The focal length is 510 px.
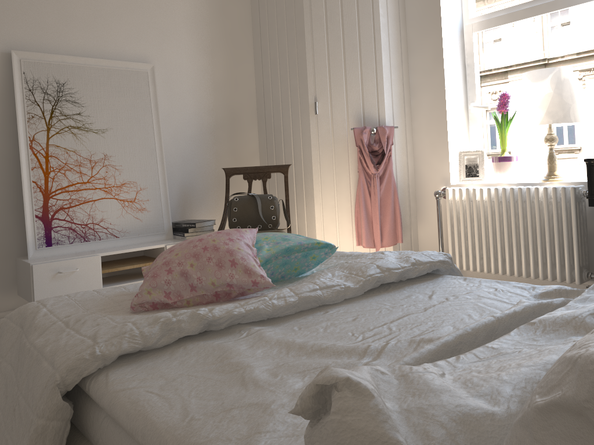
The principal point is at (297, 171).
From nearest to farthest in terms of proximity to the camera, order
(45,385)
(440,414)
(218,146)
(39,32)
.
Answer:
(440,414) → (45,385) → (39,32) → (218,146)

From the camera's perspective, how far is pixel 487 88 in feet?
11.4

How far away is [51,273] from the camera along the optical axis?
8.77 feet

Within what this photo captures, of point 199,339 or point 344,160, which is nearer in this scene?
point 199,339

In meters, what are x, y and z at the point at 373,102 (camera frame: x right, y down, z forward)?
(0.52, -0.47, 3.48)

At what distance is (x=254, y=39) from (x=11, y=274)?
7.61 ft

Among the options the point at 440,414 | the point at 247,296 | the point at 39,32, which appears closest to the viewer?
the point at 440,414

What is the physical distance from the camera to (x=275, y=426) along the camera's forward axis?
0.70m

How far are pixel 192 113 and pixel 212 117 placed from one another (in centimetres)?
16

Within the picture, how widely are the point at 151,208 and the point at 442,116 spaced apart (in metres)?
2.02

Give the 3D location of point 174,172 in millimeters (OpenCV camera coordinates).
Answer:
(-841, 13, 3510)

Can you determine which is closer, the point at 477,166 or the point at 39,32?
the point at 39,32

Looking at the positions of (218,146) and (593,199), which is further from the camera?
(218,146)

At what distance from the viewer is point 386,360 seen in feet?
3.04

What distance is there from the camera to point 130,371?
37.7 inches

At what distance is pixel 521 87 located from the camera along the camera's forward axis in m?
3.05

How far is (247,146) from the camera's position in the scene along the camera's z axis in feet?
12.8

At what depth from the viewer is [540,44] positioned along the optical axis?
320 centimetres

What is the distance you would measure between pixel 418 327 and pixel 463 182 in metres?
2.43

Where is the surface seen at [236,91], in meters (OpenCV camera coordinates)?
(-0.46, -0.60, 3.87)

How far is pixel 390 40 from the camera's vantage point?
11.6 ft

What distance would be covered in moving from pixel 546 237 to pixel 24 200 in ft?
9.39

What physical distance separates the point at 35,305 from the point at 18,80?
6.23 ft
